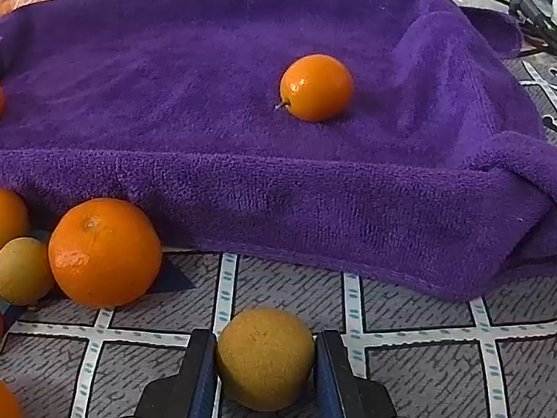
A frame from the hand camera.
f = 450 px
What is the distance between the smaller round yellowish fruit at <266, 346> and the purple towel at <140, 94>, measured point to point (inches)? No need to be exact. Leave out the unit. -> 7
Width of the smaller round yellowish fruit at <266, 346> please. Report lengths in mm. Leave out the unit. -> 25
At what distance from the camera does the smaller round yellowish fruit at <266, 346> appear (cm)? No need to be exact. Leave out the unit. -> 11
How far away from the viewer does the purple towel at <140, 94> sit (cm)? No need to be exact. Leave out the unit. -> 24
